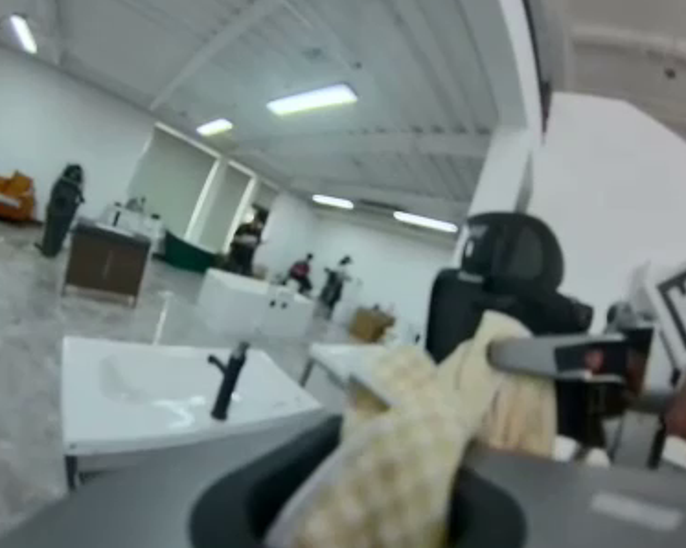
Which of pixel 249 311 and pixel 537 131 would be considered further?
pixel 249 311

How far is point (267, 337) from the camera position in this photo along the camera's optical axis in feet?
11.49

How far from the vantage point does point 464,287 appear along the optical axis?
0.70 m

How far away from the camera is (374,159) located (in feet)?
12.60

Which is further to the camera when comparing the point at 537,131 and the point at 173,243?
the point at 173,243

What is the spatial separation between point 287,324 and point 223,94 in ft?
11.02

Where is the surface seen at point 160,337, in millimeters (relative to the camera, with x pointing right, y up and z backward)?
(-1700, -586, -2282)

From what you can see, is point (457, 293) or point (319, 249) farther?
point (319, 249)

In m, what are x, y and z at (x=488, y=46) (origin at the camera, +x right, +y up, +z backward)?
(0.780, 1.238, -1.152)

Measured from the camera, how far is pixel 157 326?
245.3cm

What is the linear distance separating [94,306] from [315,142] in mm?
3393

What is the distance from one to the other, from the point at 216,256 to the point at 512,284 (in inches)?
225.65

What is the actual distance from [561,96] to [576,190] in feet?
4.20

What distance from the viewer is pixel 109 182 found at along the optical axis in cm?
384.5

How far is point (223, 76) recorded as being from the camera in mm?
2851

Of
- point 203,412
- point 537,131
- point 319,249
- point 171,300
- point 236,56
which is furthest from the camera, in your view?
point 319,249

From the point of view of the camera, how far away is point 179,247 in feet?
16.21

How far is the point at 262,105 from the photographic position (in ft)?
11.11

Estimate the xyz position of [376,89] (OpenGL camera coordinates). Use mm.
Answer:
(305, 1735, -2312)

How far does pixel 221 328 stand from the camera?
3.00 meters

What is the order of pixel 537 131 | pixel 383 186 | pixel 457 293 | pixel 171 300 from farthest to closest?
1. pixel 383 186
2. pixel 171 300
3. pixel 537 131
4. pixel 457 293

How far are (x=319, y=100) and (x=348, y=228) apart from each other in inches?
161.36

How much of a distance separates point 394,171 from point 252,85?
2306 mm
